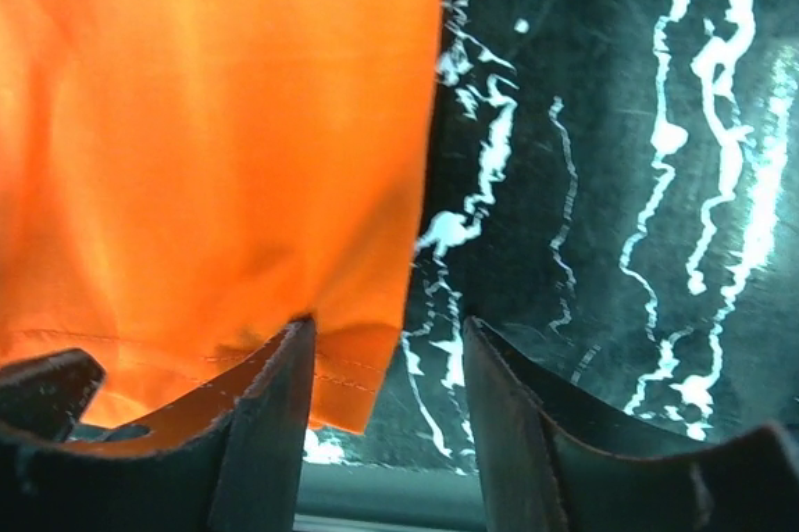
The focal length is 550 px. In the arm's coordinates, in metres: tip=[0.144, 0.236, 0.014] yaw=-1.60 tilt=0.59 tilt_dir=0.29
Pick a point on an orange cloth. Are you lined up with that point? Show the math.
Orange cloth: pixel (186, 107)
Spot straight below the gripper: (388, 328)
Offset right in the picture ~ -0.049 m
Offset up in the picture ~ 0.061 m
Picture right, in the arm's axes = (cos(yaw), sin(yaw)) = (cos(-1.60), sin(-1.60)) = (-0.029, -1.000)
Picture up, in the arm's axes = (-sin(yaw), cos(yaw)) = (1.000, -0.029)
Move = offset right * picture right + offset up * picture up = -0.049 * (-0.029, -1.000) + 0.061 * (1.000, -0.029) = (0.062, 0.047) m
Target = tip + move = (0.144, 0.236) + (0.062, 0.047) = (0.206, 0.283) m
Length of the move = sqrt(0.062**2 + 0.047**2) = 0.078 m
Lined up (within 0.02 m)? 0.078 >= 0.02, so no
